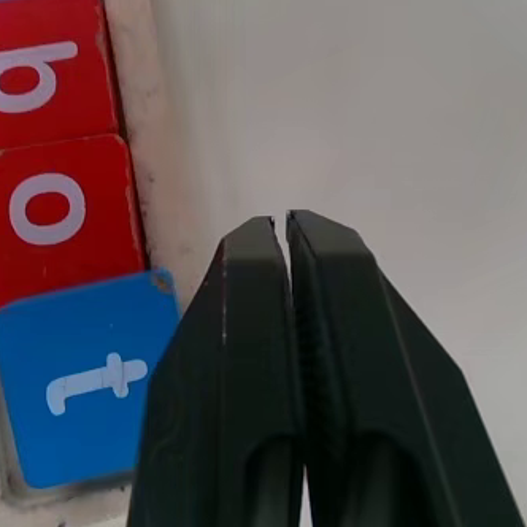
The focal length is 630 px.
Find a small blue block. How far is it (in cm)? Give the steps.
Pixel: (76, 351)
Edges: (76, 289), (118, 473)
Size in pixels = sqrt((118 - 76)**2 + (473 - 289)**2) = 189 px
Physical size ~ 3.0 cm
Distance from the camera = focal length * physical size / size in pixels = 630 * 3.0 / 189 = 10.0 cm
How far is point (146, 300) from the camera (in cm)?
10.5
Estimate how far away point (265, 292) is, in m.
0.072
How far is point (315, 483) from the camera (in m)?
0.064
